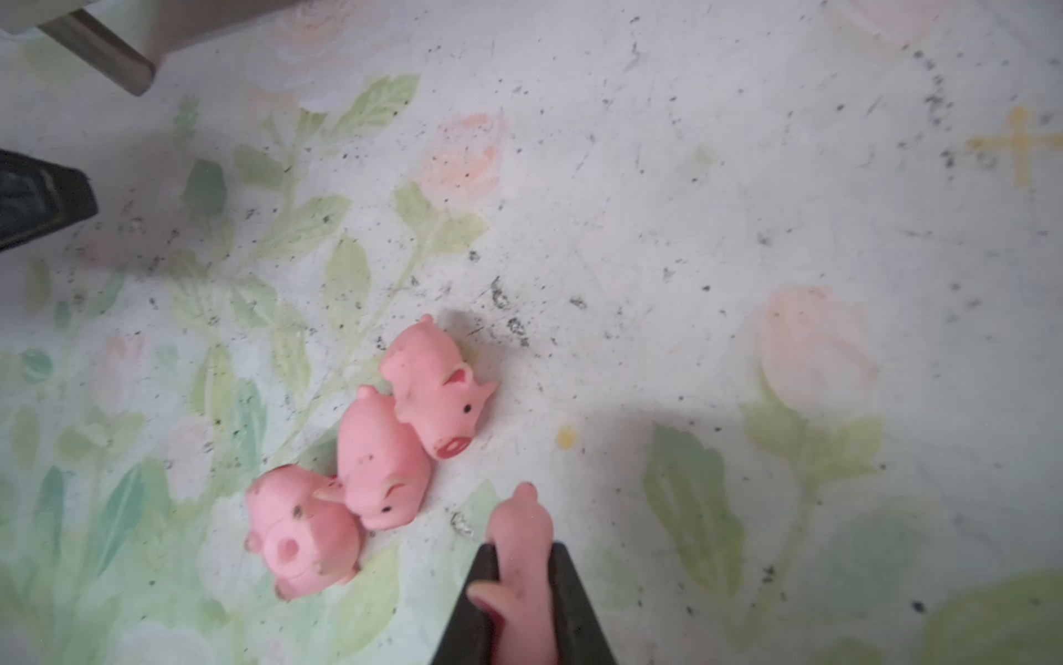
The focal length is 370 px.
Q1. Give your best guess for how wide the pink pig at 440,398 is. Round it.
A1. 3 centimetres

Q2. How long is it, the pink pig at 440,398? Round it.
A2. 4 centimetres

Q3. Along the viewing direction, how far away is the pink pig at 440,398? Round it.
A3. 12 centimetres

